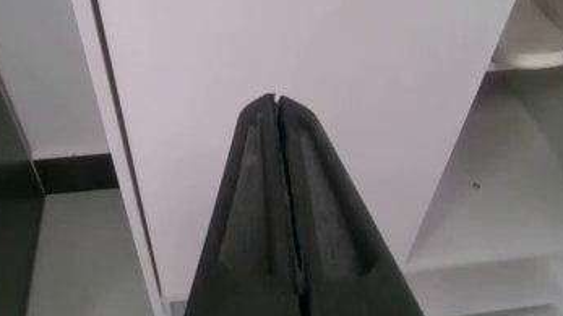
which one closer to camera, the surface at (521,119) or the surface at (201,67)? Reply in plain English. In this photo, of the surface at (521,119) and the surface at (201,67), the one closer to the camera is the surface at (201,67).
which one closer to camera, the surface at (349,38) or the surface at (5,192)? Reply in plain English. In this photo, of the surface at (349,38) and the surface at (5,192), the one closer to the camera is the surface at (349,38).
which one closer to camera, the surface at (12,164) or the surface at (44,188)? Reply in plain English. In this photo, of the surface at (12,164) and the surface at (44,188), the one closer to the camera is the surface at (12,164).
Judge whether the surface at (75,120) lies more than 500 millimeters away from the camera. Write 1 for yes and 0 for no. 1
